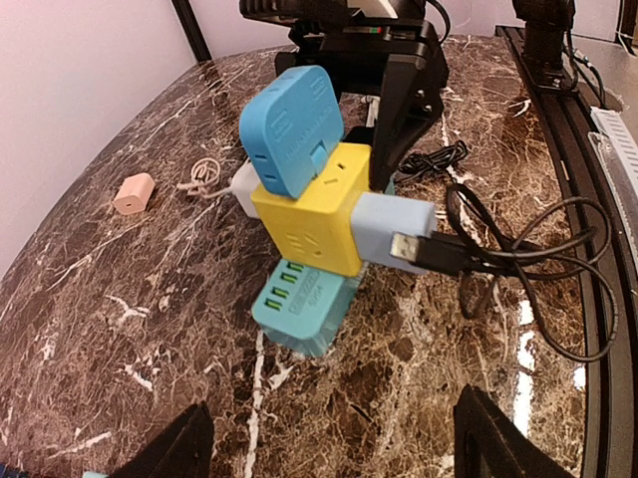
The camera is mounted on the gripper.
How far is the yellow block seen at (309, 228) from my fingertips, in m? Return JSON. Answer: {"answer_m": 0.112}
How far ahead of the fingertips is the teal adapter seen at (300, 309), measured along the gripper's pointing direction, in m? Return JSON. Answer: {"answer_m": 0.110}
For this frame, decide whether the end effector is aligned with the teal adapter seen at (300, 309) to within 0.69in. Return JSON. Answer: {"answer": false}
